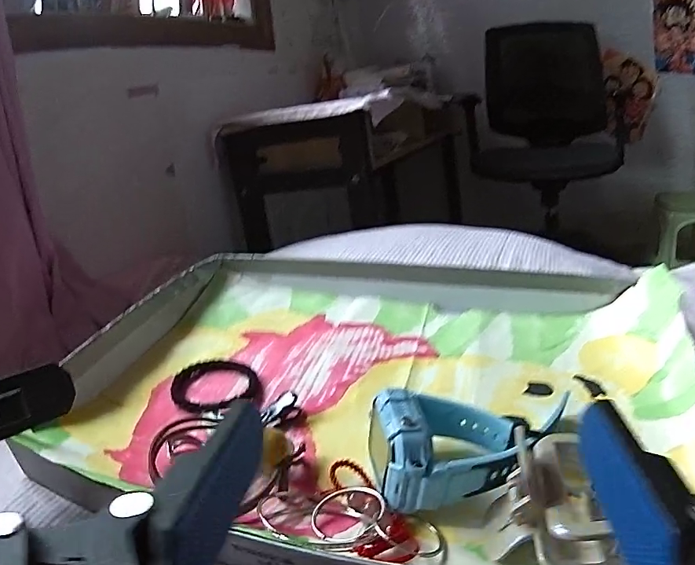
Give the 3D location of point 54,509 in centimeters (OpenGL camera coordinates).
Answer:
(-14.7, -10.8, -18.4)

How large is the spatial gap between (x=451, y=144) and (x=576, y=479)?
196.7 centimetres

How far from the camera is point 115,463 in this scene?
0.202m

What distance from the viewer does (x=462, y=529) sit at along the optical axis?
6.63 inches

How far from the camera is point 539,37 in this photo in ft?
5.043

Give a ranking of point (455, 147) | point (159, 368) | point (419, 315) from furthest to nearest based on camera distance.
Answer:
point (455, 147) → point (419, 315) → point (159, 368)

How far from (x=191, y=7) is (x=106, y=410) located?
1.266 m

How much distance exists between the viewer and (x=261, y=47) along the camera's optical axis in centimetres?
128.7

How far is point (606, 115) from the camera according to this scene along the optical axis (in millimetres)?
1503

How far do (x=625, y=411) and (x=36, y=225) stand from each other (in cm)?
70.5

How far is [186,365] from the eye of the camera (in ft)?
0.994

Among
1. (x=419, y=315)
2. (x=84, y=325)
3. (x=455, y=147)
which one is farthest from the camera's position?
(x=455, y=147)

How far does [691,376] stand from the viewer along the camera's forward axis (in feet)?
0.673

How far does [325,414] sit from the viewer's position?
0.825 feet

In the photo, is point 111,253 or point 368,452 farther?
point 111,253

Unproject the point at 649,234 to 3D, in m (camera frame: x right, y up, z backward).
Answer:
(1.303, 0.211, -1.800)

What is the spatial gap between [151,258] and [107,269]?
0.382 feet

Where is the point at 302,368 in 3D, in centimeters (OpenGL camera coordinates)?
(-2.8, -5.2, -29.3)

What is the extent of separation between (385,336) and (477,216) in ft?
6.139

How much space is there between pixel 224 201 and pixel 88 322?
541 mm

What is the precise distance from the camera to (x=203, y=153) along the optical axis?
108.2 centimetres

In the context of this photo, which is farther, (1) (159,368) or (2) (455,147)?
(2) (455,147)
